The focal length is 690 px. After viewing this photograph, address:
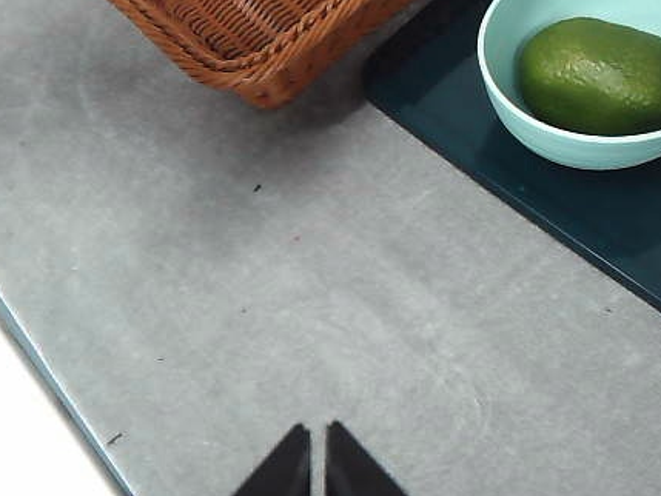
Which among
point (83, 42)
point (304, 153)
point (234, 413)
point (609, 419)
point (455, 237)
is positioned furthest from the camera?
point (83, 42)

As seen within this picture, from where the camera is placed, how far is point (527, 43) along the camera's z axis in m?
0.361

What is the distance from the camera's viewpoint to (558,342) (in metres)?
0.328

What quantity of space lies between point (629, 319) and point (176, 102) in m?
0.295

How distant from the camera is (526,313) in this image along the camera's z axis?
33.8cm

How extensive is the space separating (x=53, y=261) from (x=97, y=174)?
0.203 ft

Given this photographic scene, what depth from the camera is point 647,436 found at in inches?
11.86

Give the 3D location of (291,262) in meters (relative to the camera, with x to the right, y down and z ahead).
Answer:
(-0.021, 0.008, 0.375)

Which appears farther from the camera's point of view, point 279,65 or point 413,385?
point 279,65

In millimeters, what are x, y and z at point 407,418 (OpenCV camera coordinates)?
(36, 80, 323)

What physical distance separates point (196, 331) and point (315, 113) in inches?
5.94

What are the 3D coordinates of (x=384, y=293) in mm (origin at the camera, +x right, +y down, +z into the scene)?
(28, 23, 356)

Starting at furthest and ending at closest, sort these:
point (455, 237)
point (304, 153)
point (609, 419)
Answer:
point (304, 153) → point (455, 237) → point (609, 419)

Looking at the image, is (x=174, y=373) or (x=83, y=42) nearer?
(x=174, y=373)

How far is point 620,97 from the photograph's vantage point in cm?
33.1

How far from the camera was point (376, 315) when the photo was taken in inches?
13.84

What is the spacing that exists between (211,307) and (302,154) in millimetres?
106

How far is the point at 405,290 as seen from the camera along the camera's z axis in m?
0.355

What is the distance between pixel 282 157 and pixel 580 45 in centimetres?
16.9

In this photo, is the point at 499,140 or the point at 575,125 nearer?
the point at 575,125

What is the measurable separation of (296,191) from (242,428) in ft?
0.452

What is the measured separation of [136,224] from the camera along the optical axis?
1.339 feet

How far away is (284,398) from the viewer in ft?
1.112
